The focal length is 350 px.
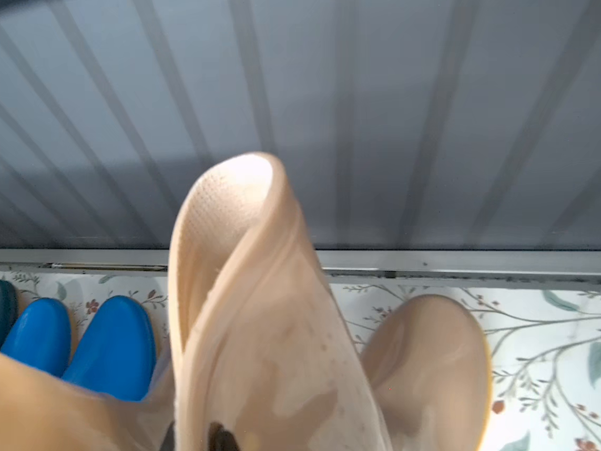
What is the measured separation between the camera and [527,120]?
27.3 centimetres

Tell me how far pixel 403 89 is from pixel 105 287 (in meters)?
0.36

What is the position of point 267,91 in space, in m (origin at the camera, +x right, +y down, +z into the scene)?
(-0.024, -0.084, 0.249)

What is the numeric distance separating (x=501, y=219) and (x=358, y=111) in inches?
6.75

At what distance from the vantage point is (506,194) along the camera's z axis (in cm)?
33.2

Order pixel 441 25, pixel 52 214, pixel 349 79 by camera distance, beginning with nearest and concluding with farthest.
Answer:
pixel 441 25
pixel 349 79
pixel 52 214

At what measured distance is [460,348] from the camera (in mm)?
303

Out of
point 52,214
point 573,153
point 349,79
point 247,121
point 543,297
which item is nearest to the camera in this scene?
point 349,79

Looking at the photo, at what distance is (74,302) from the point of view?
0.38 metres

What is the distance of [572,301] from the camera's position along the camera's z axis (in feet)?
1.13

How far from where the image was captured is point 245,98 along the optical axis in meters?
0.25

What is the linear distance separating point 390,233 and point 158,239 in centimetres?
26.0

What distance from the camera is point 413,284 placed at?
0.36 m

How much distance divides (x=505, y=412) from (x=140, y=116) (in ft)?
1.13

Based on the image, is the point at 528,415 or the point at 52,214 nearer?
the point at 528,415

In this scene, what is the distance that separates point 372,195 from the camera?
13.18 inches

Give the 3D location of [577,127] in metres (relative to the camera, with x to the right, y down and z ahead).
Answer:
(0.163, -0.055, 0.278)

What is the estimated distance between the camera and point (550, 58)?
23.9cm

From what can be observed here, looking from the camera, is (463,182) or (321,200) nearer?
(463,182)

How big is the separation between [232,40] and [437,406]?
27.0 cm

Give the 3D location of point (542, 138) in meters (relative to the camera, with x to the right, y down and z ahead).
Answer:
(0.149, -0.051, 0.285)

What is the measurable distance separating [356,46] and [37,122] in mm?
257

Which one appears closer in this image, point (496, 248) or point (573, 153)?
point (573, 153)
